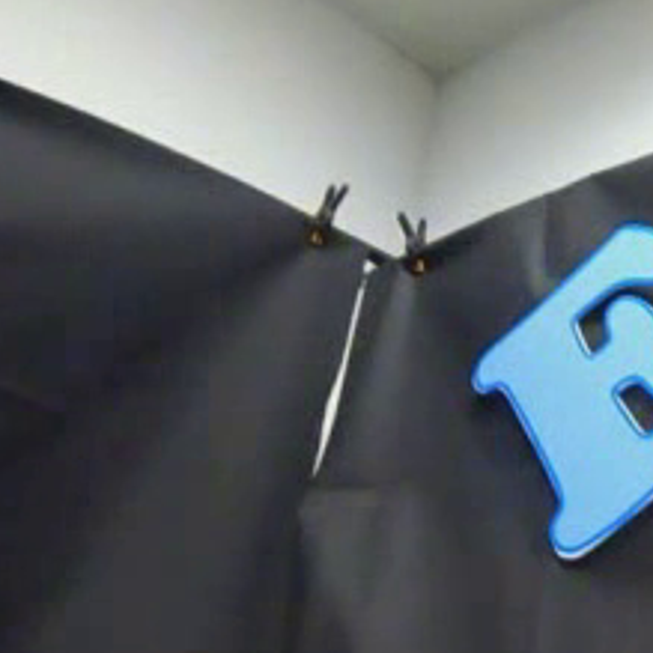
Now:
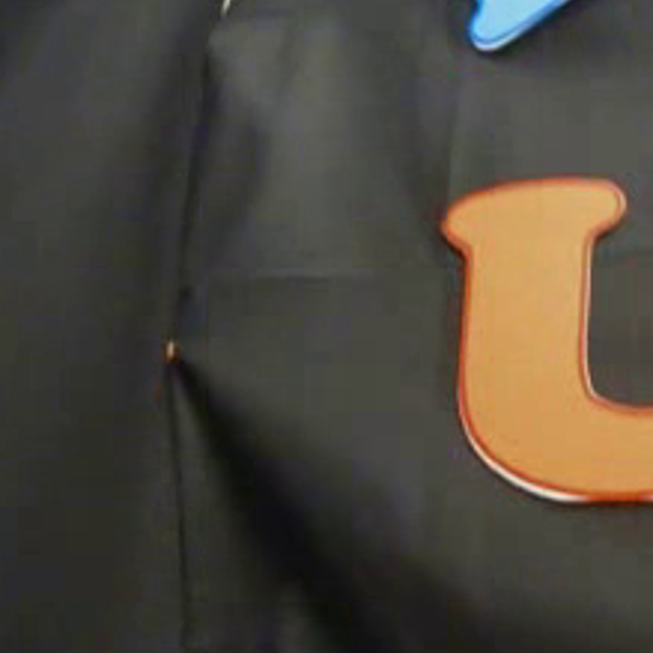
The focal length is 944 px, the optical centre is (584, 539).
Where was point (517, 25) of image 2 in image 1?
[596, 532]
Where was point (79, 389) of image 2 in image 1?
out of view
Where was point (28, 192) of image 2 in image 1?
out of view
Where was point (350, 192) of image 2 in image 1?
out of view
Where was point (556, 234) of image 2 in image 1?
out of view
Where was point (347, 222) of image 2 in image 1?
out of view
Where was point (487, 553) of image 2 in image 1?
out of view
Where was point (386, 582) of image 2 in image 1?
out of view
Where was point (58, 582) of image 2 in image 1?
out of view
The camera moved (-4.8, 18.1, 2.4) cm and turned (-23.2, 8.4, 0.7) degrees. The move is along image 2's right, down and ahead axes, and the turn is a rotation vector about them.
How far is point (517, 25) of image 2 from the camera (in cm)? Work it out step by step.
Match in image 1: (596, 532)
Lens distortion: too large to triangulate
Depth by eye ≈ 72.0 cm
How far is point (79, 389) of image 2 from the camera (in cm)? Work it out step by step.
Match in image 1: out of view, so can't triangulate
Depth by eye ≈ 70.1 cm
